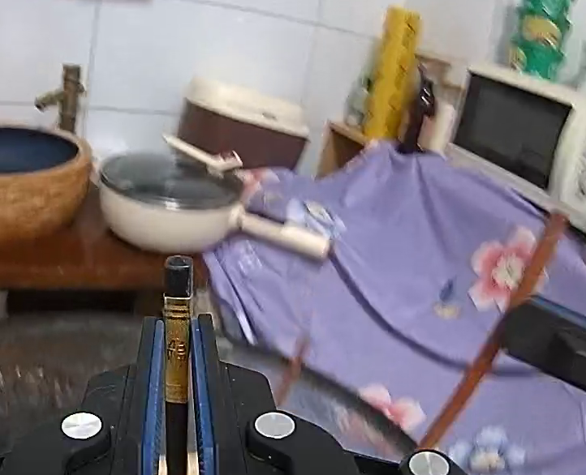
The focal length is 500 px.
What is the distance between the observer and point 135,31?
3.520 ft

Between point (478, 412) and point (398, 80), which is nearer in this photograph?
point (478, 412)

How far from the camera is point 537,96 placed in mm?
932

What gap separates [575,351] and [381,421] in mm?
553

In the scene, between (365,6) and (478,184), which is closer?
(478,184)

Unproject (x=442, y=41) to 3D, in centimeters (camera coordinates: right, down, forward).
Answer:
(43.4, -52.0, 126.1)

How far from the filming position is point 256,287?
0.94 m

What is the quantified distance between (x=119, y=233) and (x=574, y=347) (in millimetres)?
854

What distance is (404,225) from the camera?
108.7 cm

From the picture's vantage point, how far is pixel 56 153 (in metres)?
0.95

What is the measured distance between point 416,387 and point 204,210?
1.623ft

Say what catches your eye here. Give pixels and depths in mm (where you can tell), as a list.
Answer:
- white pan (173, 208): 829 mm
- woven basin (2, 184): 692 mm
- black chopstick (177, 305)
- purple floral cloth (424, 305): 940 mm
- microwave (530, 135): 959 mm

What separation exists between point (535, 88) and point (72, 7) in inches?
41.02

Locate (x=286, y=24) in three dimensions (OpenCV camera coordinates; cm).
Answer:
(-0.1, -56.2, 124.7)

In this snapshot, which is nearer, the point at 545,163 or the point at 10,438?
the point at 10,438

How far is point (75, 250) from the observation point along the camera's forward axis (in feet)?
2.73

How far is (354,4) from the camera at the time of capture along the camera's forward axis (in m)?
1.31

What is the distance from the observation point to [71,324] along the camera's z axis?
65.4cm
